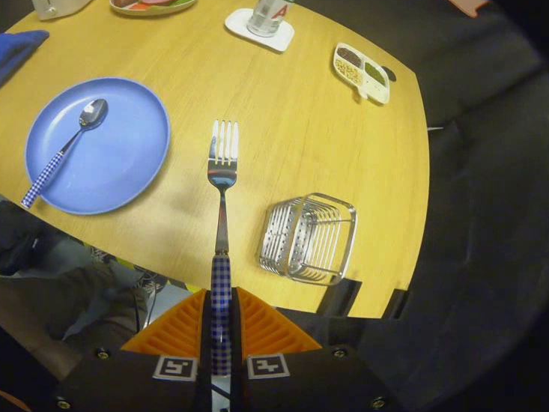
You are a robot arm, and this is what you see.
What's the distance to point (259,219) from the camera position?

331 millimeters.

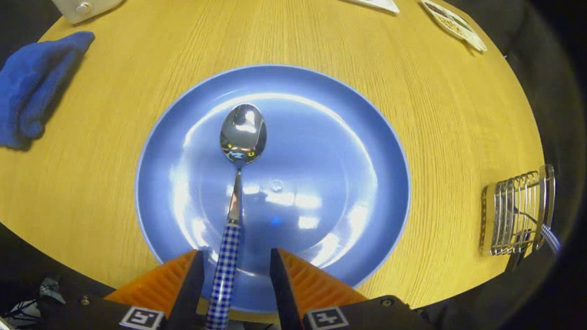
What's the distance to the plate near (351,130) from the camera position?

199 millimeters.

